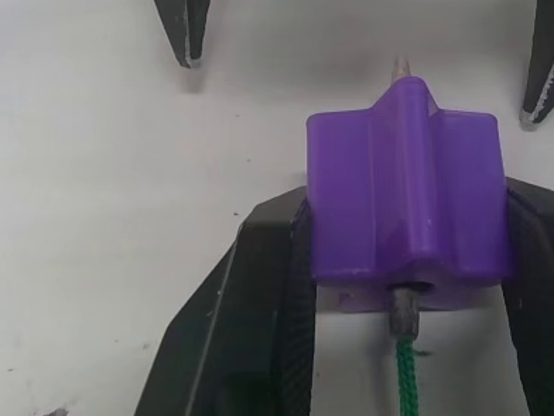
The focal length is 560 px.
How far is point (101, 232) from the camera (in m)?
0.105
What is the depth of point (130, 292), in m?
0.100
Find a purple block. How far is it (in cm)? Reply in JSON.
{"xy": [407, 186], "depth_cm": 7.9}
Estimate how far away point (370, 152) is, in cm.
9.0
